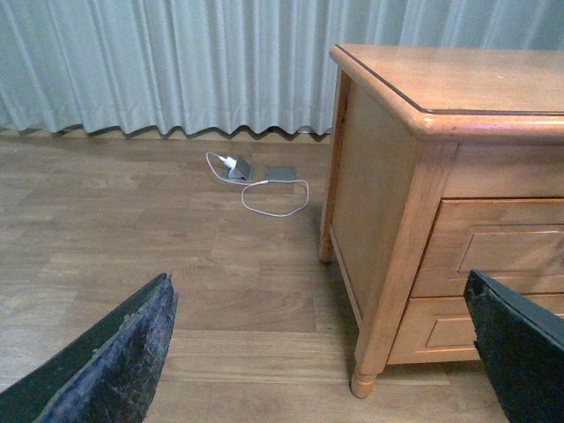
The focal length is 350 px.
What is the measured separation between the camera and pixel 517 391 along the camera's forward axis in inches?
3.14

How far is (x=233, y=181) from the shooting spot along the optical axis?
50.28 inches

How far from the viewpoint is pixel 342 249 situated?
2.413ft

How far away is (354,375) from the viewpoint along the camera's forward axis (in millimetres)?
589

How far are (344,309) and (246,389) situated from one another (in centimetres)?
28.0

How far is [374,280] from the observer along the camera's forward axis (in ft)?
1.53

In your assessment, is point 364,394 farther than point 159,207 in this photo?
No

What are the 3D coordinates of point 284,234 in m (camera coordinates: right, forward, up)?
(0.008, 1.021, -0.054)

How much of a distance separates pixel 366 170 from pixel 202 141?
1195mm

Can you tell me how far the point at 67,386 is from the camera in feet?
0.20

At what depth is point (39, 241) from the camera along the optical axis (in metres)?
0.96

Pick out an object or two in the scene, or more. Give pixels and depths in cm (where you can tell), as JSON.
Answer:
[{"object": "floor", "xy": [132, 256], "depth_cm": 92.2}, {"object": "curtain", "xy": [132, 62], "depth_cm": 140.7}, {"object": "cabinet", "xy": [458, 79]}]

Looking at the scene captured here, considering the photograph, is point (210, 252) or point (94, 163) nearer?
point (210, 252)

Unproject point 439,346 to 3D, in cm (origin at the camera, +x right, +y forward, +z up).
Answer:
(23.7, 52.4, -19.6)

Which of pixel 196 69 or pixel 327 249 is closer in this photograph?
pixel 327 249

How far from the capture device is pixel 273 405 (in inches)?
23.76

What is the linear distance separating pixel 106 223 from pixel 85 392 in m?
1.08

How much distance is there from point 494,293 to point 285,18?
58.42 inches
